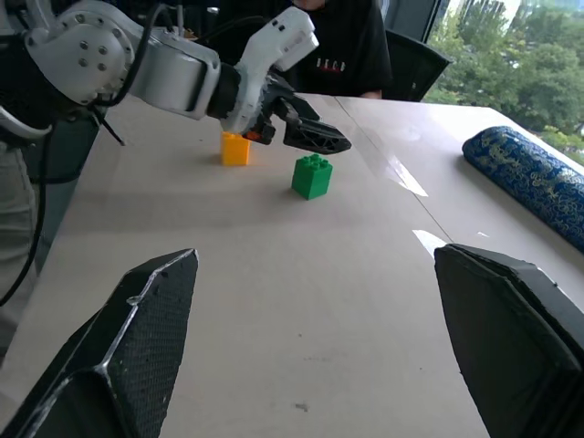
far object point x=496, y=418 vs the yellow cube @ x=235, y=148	The yellow cube @ x=235, y=148.
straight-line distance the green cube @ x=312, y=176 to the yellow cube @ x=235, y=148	10.8 cm.
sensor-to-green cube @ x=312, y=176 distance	39.1 cm.
